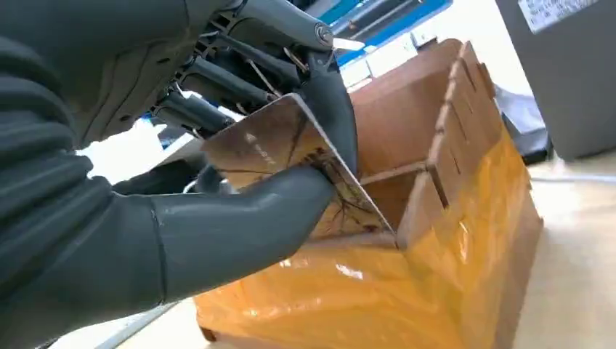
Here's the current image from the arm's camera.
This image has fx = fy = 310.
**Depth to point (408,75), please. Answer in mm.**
Estimated at 218 mm.

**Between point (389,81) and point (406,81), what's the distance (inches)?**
It comes to 0.5 in.

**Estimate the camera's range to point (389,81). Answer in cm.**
The depth is 22.6 cm.

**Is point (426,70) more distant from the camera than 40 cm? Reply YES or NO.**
NO

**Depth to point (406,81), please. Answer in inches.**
Roughly 8.6 in.

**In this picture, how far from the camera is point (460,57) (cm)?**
It's about 17.7 cm away.

